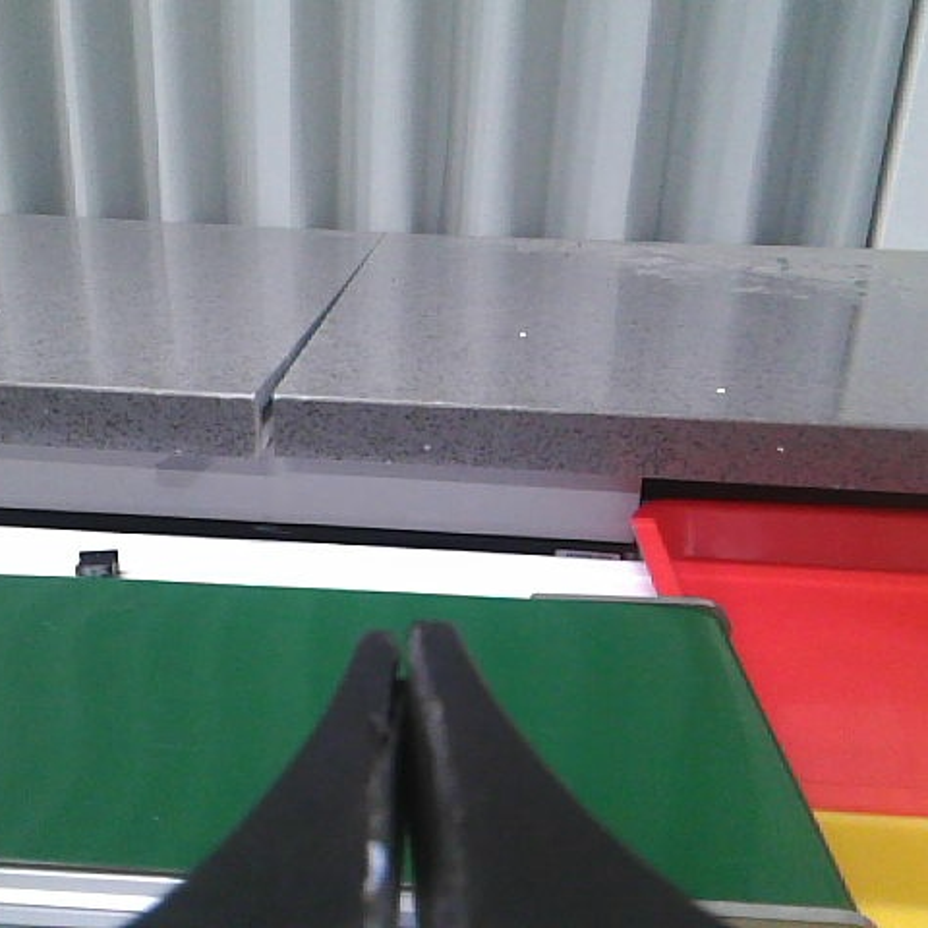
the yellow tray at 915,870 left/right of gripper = right
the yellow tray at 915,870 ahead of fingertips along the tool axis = 0.162 m
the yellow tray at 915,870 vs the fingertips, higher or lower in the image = lower
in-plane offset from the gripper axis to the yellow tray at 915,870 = right: 0.174 m / down: 0.184 m
